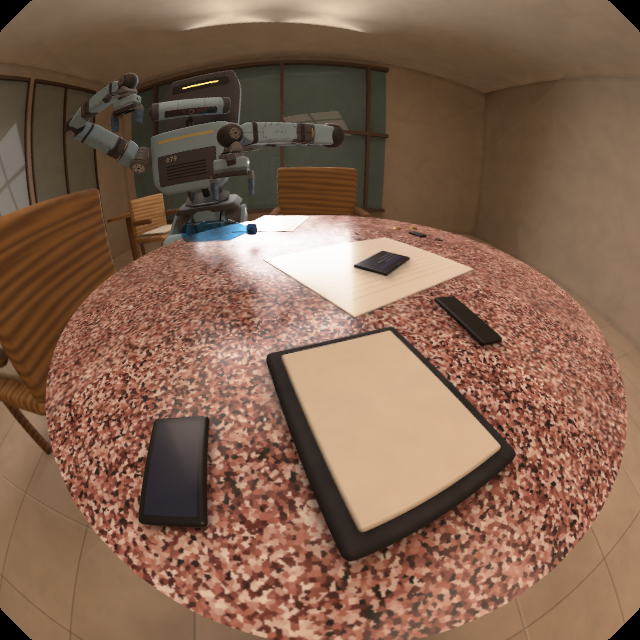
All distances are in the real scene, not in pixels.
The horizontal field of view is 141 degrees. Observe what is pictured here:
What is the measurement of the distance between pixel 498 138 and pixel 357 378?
556.8 cm

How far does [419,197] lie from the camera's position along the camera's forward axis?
13.777 feet

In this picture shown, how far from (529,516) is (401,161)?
16.104ft

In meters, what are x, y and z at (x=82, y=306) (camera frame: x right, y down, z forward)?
(-0.503, -0.029, 0.387)

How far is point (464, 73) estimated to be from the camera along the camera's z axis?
2.47 meters

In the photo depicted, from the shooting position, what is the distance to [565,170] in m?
2.03

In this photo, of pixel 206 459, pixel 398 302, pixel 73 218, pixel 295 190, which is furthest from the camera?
pixel 295 190

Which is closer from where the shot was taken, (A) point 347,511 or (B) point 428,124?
(A) point 347,511

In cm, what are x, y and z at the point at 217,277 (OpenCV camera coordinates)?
(-20.1, -8.4, 47.9)

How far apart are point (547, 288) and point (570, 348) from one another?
11.95 inches

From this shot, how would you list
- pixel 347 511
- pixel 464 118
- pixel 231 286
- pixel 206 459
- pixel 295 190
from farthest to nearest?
pixel 464 118 > pixel 295 190 > pixel 231 286 > pixel 206 459 > pixel 347 511

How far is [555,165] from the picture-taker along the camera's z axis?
7.137 ft

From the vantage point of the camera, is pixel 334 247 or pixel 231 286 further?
pixel 334 247

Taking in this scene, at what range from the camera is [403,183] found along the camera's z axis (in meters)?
4.05

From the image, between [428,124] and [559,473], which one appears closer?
[559,473]

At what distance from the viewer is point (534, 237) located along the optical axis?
9.825ft

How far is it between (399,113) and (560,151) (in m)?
2.73

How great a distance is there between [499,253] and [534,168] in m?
4.01

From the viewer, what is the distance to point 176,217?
4.077 ft

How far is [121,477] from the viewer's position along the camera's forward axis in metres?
0.14

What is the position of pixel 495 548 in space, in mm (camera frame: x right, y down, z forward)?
(120, 156, 97)

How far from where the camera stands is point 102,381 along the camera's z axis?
0.23 m

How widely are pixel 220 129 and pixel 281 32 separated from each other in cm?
364.0
